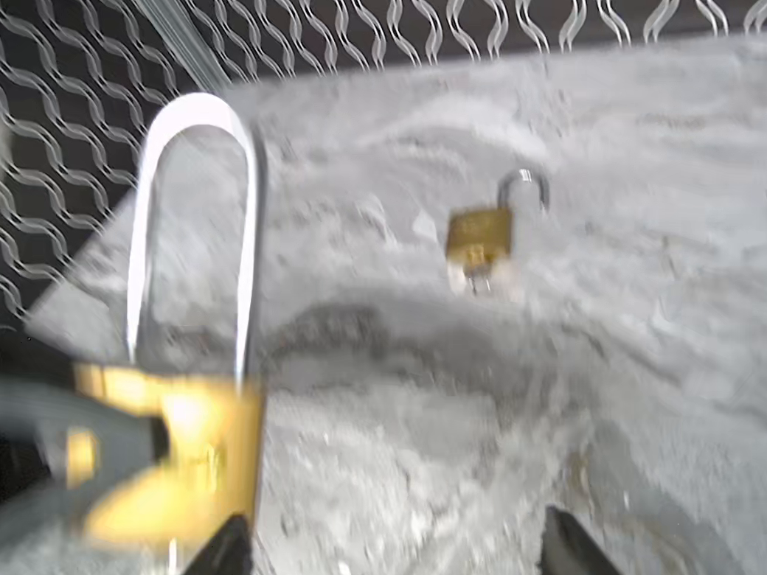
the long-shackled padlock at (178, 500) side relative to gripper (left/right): left
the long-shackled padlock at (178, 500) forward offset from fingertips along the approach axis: 4.0 centimetres
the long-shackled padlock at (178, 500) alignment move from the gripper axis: left by 6.3 centimetres, down by 3.8 centimetres
